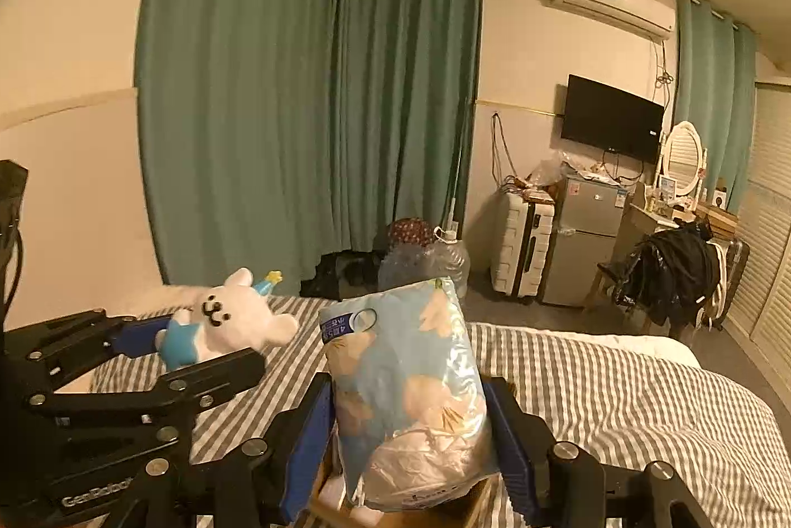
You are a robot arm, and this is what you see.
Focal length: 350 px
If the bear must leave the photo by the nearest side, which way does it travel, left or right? Left.
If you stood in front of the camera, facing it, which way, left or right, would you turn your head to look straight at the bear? Right.
